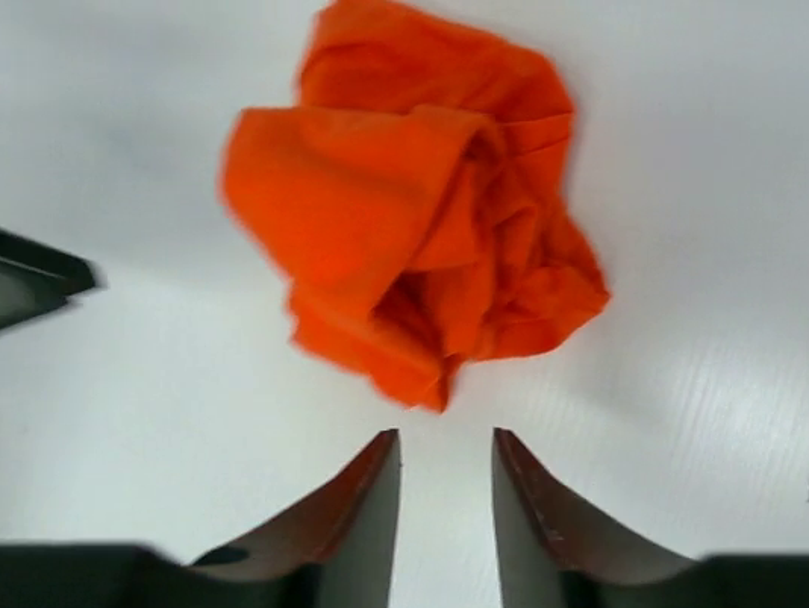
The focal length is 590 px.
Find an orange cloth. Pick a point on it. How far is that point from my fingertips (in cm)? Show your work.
Where the fingertips would meet: at (443, 442), depth: about 14.9 cm
Orange cloth: at (402, 190), depth: about 23.8 cm
Ahead = object depth - fingertip depth = 23.8 - 14.9 = 8.9 cm
Right of the fingertips: about -1.7 cm
Down from the fingertips: about -9.1 cm
Distance = sqrt(ahead^2 + right^2 + down^2) = sqrt(8.9^2 + (-1.7)^2 + (-9.1)^2) = 12.8 cm
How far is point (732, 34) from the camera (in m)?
0.291
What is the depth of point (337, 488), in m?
0.104
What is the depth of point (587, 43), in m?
0.312
